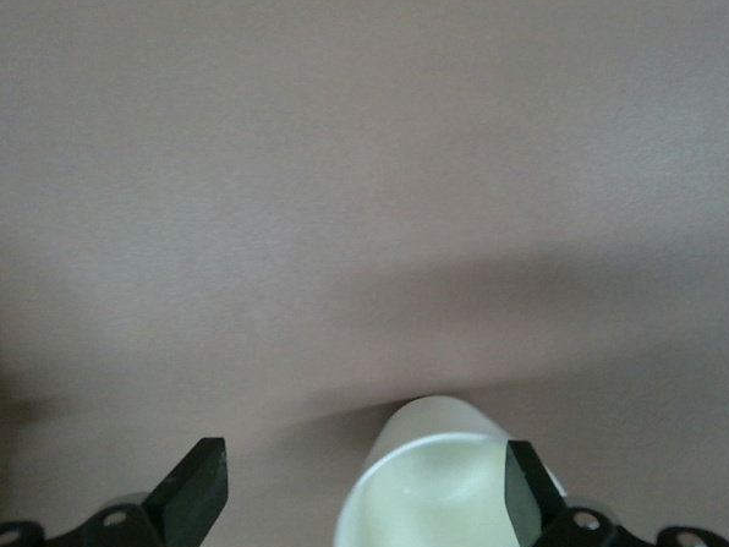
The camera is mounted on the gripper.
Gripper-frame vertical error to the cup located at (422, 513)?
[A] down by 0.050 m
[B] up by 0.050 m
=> A
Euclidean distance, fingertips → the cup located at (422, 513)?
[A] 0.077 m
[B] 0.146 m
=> A
